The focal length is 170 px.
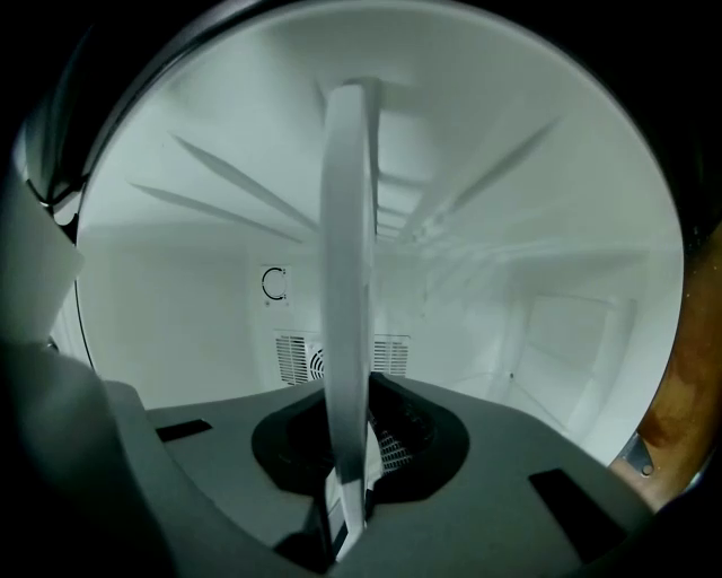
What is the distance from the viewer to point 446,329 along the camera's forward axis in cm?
21.4

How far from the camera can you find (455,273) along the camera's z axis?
205 millimetres

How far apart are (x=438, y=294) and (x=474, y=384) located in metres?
0.162

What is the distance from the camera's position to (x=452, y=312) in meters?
0.211

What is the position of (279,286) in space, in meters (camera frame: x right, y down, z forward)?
(-0.115, -0.002, 0.219)

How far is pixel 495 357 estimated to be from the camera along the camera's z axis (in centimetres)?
20.9

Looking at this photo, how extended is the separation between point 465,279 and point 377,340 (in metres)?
0.142

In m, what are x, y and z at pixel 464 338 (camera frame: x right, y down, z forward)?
(0.142, 0.070, 0.213)

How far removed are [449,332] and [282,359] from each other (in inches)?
9.62

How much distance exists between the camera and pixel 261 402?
0.062m

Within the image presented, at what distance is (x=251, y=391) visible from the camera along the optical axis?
0.747 ft

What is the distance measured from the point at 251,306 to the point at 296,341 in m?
0.086

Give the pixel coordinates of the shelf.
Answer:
(346, 260)

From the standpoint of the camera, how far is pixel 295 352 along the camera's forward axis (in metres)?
0.229

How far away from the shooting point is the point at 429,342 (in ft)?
0.714
